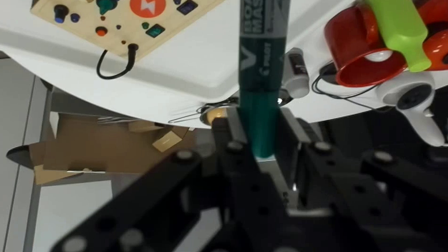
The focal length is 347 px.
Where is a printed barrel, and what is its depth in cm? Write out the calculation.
Pixel: (265, 12)
Endpoints: (239, 37), (285, 40)
Size in the image = √((285 - 239)² + (40 - 37)²) = 46 px
True size ≈ 1.9 cm
Depth = focal length × true size / size in the image = 347 × 1.9 / 46 = 14.3 cm
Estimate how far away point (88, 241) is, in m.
0.085
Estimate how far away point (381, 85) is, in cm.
63.8
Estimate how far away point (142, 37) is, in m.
0.433
